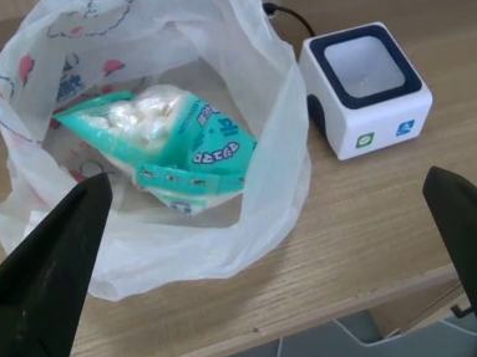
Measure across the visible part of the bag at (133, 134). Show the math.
Actual span: about 22.9 cm
Edge pixels: (5, 141), (307, 125)
Span in pixels = sqrt((307 - 5)^2 + (141 - 125)^2) = 302 px
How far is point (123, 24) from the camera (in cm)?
41.7
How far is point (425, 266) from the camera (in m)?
0.344
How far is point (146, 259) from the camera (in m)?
0.248
